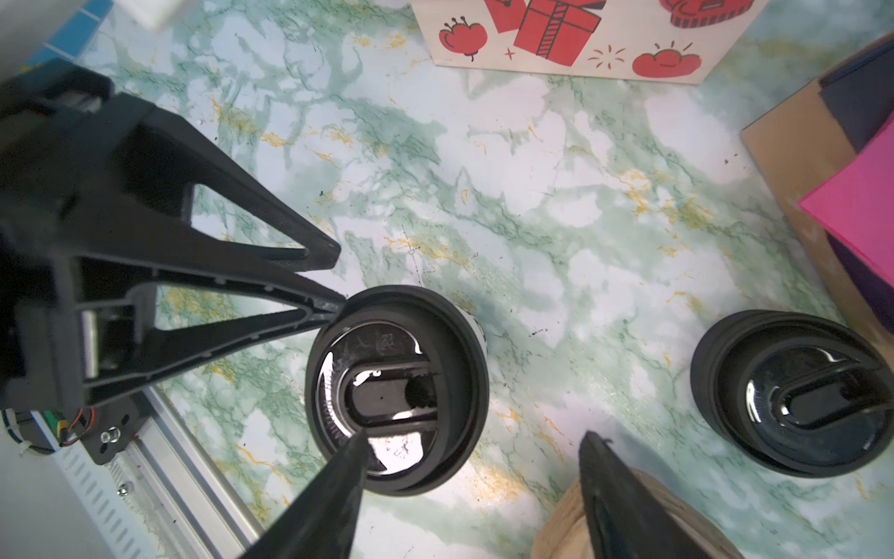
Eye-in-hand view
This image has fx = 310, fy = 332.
Scanning the image column by column from right to left, which do you reach first, the cup carrier seen at (557, 536) or the loose lid seen at (792, 392)? the loose lid
Viewing this photo the right way up, on which side of the loose lid seen at (792, 392) does the cup carrier seen at (557, 536) appear: right or left? left
